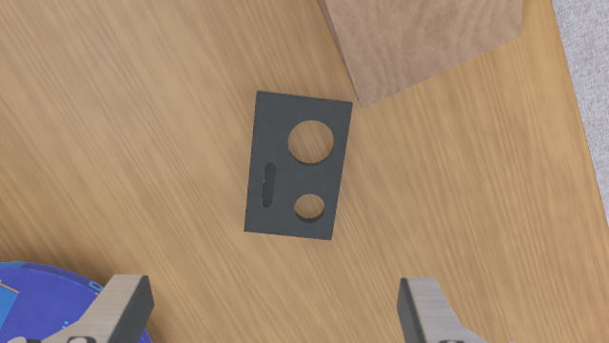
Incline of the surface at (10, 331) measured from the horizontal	0 degrees
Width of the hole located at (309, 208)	2 cm
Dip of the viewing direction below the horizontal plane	74 degrees
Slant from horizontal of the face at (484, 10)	32 degrees
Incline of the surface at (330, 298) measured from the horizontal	0 degrees
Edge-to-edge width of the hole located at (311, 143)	3 cm
